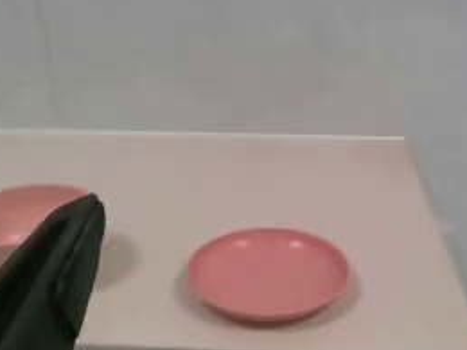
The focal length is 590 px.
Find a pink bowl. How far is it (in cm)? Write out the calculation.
Position in the image: (266, 271)
Endpoints: (189, 275), (349, 275)
Size in the image = 349 - 189 = 160 px
Actual size ~ 16.3 cm
Distance = focal length * actual size / size in the image = 590 * 16.3 / 160 = 60.1 cm
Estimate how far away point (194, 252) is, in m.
0.668
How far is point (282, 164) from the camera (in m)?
0.901
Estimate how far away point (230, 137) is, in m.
1.017
